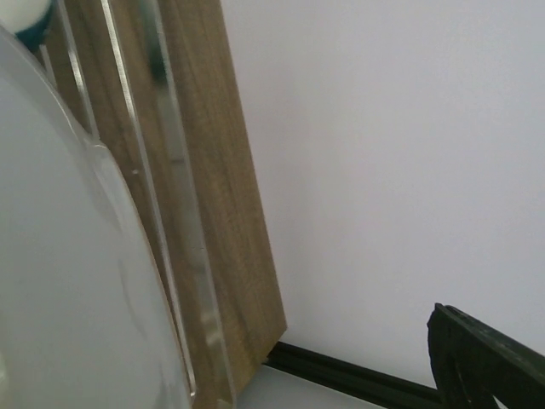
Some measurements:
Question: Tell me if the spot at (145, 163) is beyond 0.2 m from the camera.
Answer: Yes.

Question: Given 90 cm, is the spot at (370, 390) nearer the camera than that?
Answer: Yes.

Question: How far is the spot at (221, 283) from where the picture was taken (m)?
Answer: I'd say 0.379 m.

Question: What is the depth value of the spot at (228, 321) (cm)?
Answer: 39.1 cm from the camera.

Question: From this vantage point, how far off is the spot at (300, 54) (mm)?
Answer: It's roughly 343 mm from the lens.

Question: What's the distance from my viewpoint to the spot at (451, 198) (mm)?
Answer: About 318 mm.

